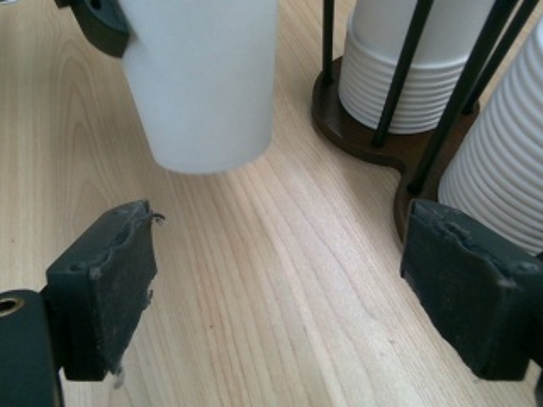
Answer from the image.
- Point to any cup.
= [199, 77]
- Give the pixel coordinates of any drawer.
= no drawer in view
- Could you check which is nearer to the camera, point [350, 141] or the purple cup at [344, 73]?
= no purple cup in this image
